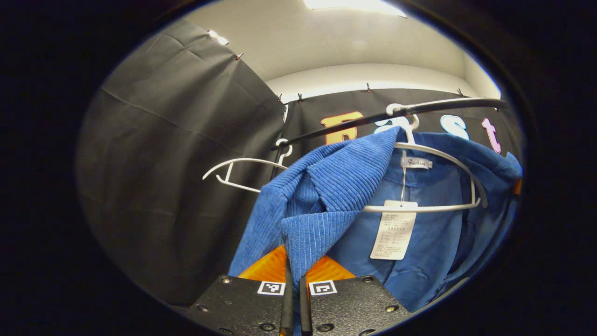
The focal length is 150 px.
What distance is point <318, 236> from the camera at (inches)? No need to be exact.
Approximately 4 inches.

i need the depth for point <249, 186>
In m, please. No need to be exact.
Approximately 0.77 meters.

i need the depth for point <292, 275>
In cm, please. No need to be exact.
Approximately 8 centimeters.

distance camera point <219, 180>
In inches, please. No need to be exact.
Approximately 13 inches.

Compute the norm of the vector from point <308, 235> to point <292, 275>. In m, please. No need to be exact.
Approximately 0.04 meters.

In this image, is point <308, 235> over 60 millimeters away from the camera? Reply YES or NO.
YES.

